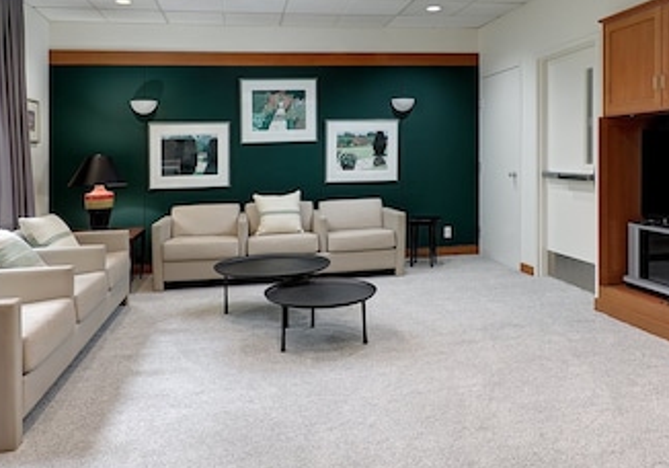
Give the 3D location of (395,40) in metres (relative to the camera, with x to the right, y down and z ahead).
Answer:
(0.78, -2.47, 7.63)

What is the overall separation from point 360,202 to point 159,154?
8.04ft

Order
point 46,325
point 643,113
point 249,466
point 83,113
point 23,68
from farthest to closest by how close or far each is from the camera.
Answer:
point 83,113 > point 23,68 > point 643,113 > point 46,325 > point 249,466

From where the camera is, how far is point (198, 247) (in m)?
6.43

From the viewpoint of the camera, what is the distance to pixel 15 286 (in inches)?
156

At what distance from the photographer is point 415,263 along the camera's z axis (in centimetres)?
748

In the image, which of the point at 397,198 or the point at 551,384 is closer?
the point at 551,384

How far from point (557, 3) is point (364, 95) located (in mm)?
2658

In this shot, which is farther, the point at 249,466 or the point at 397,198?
the point at 397,198

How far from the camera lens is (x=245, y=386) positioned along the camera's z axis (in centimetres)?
366

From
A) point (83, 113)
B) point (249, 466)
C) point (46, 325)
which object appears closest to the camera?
point (249, 466)

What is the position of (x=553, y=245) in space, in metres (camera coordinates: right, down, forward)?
(2.28, 0.10, 6.35)

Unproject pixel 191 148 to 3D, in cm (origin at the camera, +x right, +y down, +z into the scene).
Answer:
(-169, -104, 745)

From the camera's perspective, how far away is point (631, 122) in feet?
16.3

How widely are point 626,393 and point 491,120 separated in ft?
15.5

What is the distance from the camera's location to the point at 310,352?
14.0 ft

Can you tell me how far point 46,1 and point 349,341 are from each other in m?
4.66

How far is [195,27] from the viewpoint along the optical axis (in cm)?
726

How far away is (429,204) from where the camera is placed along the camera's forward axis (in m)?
7.94

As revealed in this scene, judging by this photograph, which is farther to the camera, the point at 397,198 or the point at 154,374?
the point at 397,198

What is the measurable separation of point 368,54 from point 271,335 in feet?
14.0

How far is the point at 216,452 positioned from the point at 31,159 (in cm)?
453

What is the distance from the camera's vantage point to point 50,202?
287 inches
